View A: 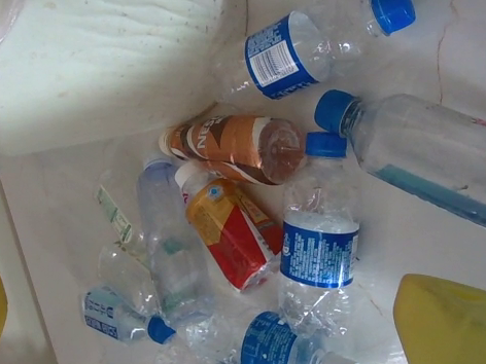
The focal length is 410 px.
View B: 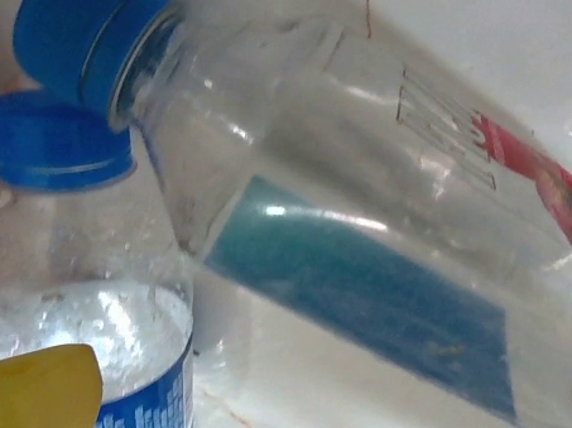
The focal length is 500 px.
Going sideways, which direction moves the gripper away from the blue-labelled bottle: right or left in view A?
left
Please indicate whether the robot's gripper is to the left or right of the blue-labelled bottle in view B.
right
